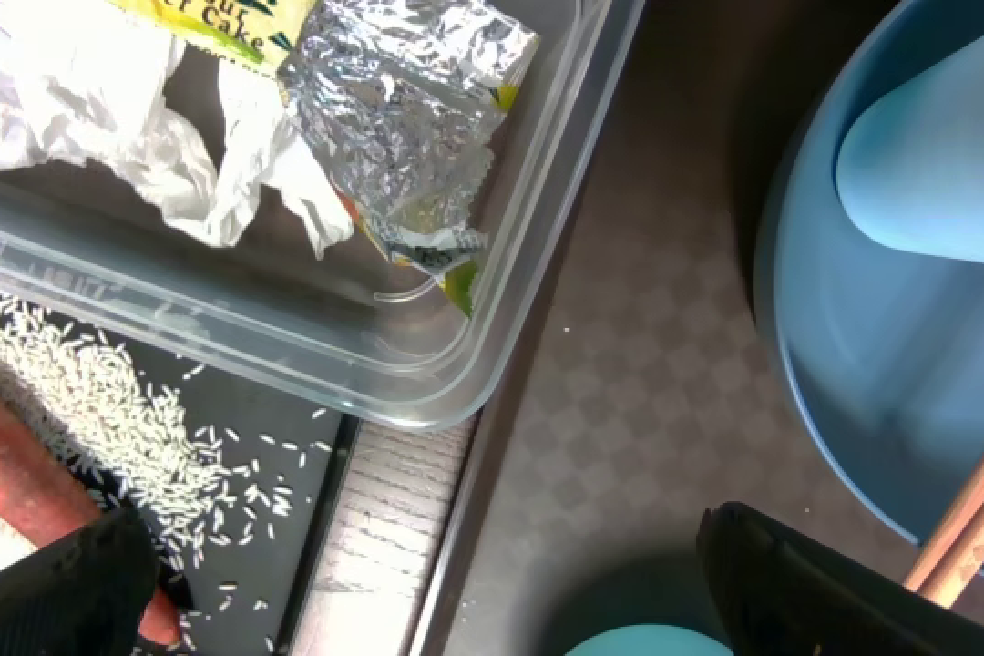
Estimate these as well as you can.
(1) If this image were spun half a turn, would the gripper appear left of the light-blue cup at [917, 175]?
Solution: no
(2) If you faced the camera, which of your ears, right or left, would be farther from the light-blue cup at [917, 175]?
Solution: right
